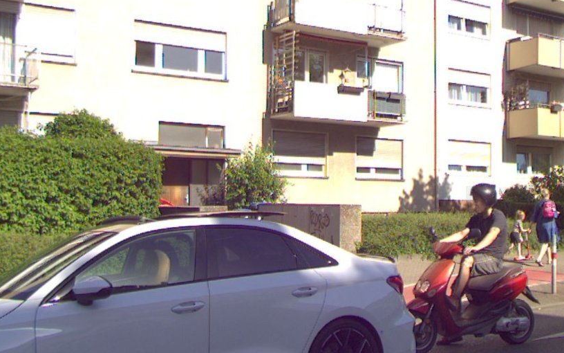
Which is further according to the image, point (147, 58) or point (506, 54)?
point (506, 54)

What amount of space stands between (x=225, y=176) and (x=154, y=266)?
1604 centimetres

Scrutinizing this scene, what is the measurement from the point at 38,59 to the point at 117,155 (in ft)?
16.5

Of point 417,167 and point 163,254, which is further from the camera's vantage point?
point 417,167

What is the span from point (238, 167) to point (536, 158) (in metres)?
16.3

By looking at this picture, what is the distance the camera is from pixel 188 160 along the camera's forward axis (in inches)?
799

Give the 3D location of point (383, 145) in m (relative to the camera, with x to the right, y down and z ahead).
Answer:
(3.72, -1.08, 25.05)

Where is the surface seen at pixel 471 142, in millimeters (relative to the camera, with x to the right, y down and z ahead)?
(7638, -1315, 27464)

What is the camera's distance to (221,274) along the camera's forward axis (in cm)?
452

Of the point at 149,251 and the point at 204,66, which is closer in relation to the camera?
the point at 149,251

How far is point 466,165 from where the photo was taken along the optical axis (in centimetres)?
2785

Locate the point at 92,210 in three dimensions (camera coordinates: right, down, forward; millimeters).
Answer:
(-3970, 685, 14244)

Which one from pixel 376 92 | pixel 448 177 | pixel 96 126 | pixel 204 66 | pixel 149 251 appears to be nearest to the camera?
pixel 149 251

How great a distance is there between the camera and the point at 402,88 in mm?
23524

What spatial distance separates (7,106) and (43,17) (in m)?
2.48

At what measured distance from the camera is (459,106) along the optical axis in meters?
27.0

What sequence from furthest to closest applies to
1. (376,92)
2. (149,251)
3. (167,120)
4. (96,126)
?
(376,92) > (167,120) > (96,126) > (149,251)

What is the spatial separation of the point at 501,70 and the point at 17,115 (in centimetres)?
1942

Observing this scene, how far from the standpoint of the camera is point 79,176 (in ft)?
46.2

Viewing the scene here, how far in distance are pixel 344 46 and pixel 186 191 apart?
7.97 meters

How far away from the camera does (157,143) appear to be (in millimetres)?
18467

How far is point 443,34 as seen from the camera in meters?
26.6

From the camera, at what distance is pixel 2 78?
16039mm
